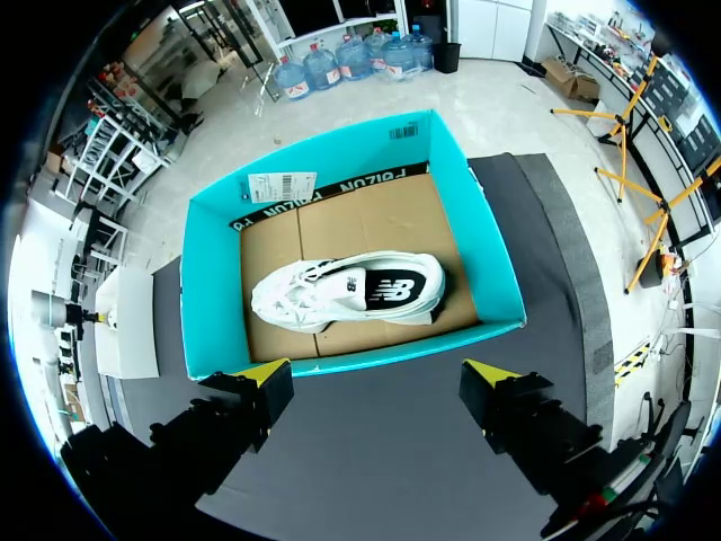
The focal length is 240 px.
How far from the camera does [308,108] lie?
5.241 ft

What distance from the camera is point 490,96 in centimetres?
136.9

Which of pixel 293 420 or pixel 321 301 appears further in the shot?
pixel 293 420

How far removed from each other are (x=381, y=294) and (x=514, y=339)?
0.726ft

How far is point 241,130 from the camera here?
5.638 feet

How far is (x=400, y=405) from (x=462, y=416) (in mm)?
100

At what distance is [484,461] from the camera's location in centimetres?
27.5

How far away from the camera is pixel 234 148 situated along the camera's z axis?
165.8cm

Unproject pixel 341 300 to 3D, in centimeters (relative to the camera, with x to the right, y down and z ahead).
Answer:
(-4.2, 2.7, 27.5)

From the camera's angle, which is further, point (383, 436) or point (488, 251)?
point (383, 436)

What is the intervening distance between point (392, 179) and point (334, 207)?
0.116 metres

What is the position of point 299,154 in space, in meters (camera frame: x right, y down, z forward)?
(-0.110, -0.171, 0.287)

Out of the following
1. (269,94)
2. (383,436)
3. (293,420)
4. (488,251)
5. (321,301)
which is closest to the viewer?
(488,251)

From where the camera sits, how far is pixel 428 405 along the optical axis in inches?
12.47

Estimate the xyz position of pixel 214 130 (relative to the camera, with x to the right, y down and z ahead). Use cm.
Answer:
(-190.2, -172.1, 187.2)

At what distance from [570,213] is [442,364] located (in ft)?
1.263

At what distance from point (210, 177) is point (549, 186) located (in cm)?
239.0

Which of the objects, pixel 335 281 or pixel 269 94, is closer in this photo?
pixel 335 281

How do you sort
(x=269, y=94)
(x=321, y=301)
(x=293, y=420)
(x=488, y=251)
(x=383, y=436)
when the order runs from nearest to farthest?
(x=488, y=251), (x=321, y=301), (x=383, y=436), (x=293, y=420), (x=269, y=94)

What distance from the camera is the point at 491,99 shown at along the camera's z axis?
1357mm

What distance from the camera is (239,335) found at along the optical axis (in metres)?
0.356

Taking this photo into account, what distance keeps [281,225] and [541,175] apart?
531 millimetres

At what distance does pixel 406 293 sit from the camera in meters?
0.306
